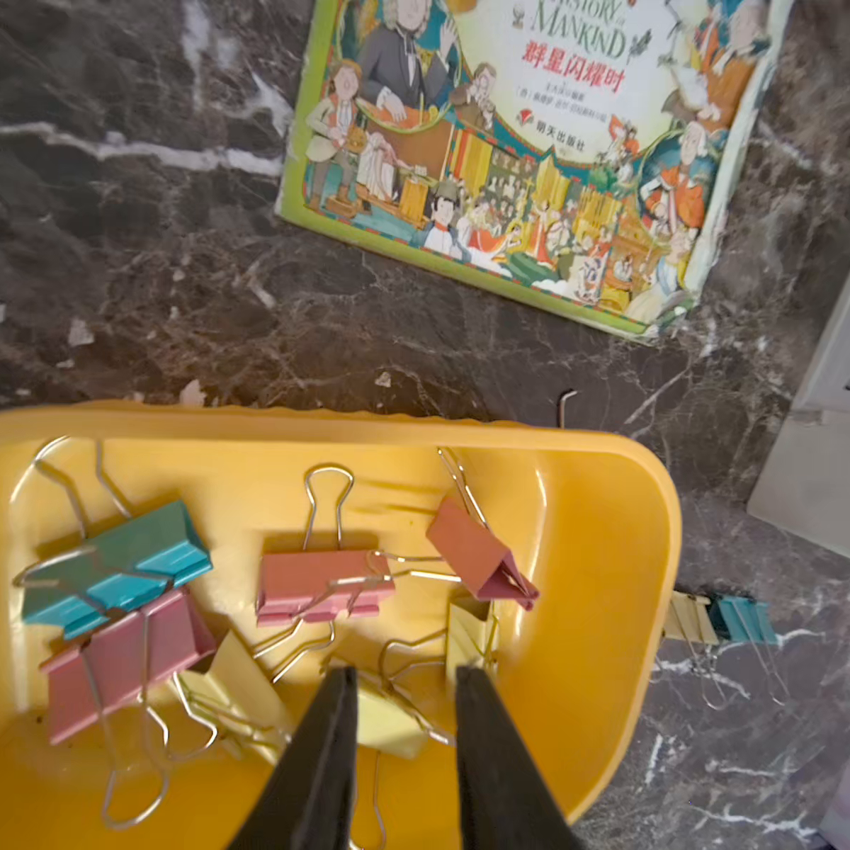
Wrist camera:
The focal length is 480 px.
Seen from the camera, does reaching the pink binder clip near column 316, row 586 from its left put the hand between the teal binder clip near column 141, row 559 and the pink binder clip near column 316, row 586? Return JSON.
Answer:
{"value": "yes"}
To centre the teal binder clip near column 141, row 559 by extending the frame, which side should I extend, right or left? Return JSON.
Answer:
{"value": "left"}
